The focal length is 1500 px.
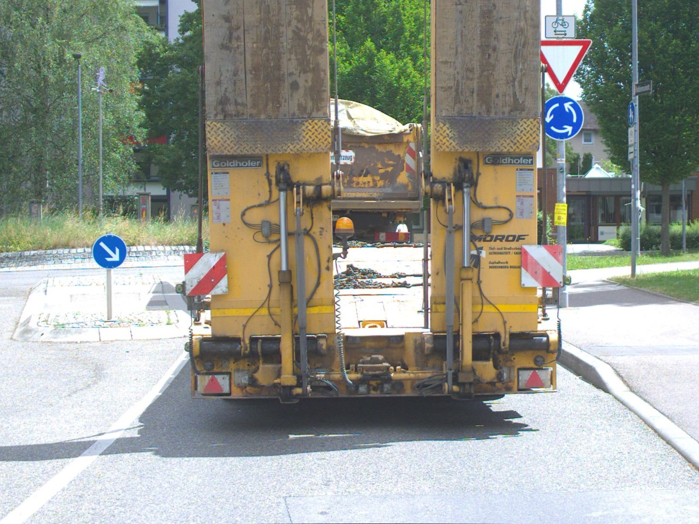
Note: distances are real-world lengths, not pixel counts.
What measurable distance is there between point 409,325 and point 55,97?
52657mm

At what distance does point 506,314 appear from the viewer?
10.0 m

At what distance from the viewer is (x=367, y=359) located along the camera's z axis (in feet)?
33.7

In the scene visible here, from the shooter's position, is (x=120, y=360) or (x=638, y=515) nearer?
(x=638, y=515)

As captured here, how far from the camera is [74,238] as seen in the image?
127ft

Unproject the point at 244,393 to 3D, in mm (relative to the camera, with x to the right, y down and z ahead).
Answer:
(-714, 887, 10193)

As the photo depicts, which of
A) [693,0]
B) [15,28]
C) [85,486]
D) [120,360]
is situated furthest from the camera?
[15,28]

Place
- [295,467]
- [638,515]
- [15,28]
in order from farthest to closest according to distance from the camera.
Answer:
[15,28] → [295,467] → [638,515]

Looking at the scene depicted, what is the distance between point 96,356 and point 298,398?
6.52 meters

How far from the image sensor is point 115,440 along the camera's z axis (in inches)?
401

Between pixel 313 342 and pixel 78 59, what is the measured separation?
53.5 m

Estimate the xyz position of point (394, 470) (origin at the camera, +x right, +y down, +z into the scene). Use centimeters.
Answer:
(27, 125, 904)

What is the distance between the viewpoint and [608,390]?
12782 millimetres

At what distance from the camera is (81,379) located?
45.6 ft

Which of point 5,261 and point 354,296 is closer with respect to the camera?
point 354,296

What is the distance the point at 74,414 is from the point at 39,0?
51647 millimetres

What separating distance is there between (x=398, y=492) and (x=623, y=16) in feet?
104

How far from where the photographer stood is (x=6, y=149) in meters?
61.5

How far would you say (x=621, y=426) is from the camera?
418 inches

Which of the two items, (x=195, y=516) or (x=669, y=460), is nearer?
(x=195, y=516)

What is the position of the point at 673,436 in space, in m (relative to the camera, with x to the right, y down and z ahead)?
(2.20, 1.18, 10.15)

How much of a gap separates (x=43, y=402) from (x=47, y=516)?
465cm

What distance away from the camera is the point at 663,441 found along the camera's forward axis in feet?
32.9
